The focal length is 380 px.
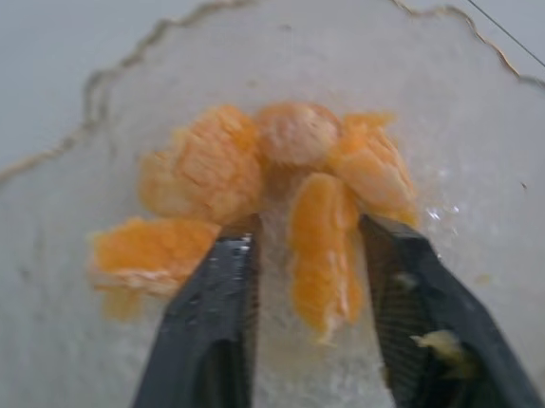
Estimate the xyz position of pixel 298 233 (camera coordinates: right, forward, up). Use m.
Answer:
(0.010, 0.143, -0.011)

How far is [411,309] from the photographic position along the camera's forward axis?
2.66 inches

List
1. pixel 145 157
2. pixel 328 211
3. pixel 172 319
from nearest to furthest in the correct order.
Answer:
pixel 172 319 < pixel 328 211 < pixel 145 157

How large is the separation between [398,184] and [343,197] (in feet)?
0.081

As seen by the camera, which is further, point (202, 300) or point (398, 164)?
point (398, 164)

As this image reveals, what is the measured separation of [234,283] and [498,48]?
0.218m

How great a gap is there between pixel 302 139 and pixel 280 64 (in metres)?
0.052

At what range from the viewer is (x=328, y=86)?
0.191 metres

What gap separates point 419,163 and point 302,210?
7.7 centimetres

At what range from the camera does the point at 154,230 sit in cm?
12.7

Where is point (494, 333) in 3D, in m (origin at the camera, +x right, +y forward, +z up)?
(0.036, 0.061, -0.021)

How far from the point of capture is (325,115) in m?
0.169

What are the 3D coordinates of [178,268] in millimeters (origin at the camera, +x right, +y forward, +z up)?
(-30, 118, -20)

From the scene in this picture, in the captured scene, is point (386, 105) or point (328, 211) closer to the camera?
point (328, 211)

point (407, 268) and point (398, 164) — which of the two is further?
point (398, 164)

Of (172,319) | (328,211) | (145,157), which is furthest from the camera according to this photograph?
(145,157)

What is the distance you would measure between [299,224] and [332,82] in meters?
0.088

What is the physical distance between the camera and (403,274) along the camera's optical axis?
71mm

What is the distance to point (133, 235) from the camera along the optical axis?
0.435 feet

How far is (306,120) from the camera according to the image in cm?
16.4

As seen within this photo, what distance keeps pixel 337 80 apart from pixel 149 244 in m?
0.126

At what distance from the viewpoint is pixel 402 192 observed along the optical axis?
0.513 ft

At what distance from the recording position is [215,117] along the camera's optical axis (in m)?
0.156
